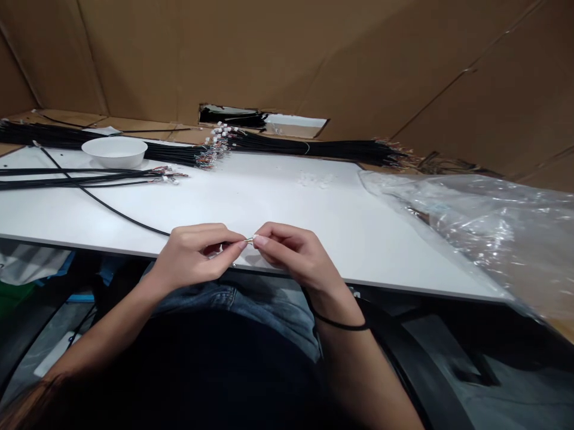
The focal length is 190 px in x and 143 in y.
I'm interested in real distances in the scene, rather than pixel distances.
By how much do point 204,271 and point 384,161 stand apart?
25.94 inches

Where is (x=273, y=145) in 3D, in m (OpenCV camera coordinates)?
(-0.034, -0.246, 0.535)

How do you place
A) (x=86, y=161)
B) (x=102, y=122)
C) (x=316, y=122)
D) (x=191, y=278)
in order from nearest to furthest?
(x=191, y=278) → (x=86, y=161) → (x=102, y=122) → (x=316, y=122)

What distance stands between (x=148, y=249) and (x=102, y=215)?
10.0 centimetres

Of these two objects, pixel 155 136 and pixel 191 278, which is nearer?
pixel 191 278

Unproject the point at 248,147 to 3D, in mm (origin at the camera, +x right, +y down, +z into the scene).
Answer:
(-98, -239, 511)

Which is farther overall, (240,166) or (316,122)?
(316,122)

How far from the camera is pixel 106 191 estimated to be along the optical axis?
0.224 metres

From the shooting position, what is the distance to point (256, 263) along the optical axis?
9.65 inches

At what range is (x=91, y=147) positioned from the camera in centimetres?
22.8

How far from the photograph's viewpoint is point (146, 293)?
6.08 inches

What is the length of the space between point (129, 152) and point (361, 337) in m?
0.464

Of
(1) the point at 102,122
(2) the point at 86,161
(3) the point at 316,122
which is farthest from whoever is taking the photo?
(3) the point at 316,122

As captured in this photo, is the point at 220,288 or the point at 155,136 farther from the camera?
the point at 155,136

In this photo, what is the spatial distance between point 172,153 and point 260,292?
0.404m

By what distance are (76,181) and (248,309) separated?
40.7cm

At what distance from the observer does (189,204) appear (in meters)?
0.273

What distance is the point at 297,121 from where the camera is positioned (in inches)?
40.18

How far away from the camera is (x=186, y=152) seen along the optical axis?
14.30 inches

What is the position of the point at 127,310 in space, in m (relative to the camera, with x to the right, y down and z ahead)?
(-0.156, 0.135, 0.150)

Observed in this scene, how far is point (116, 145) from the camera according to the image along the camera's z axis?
0.256m

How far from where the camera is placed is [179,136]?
1.530ft

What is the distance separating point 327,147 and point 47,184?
655mm
